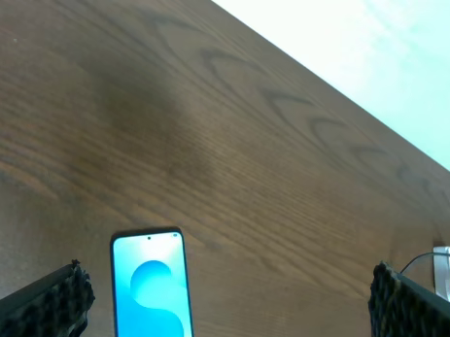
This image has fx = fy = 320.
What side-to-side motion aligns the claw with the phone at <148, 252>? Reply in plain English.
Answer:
Compared with the fingertips, the phone at <148, 252> sits off to the side by 8.7 cm to the left.
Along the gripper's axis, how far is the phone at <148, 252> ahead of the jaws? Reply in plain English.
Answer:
Only counting the approach direction, the phone at <148, 252> is forward of the fingertip plane by 18.2 cm.
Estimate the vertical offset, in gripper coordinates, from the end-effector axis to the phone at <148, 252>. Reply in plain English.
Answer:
For the arm to point straight at the phone at <148, 252>, its up/down shift in the end effector's frame is 13.9 cm down.
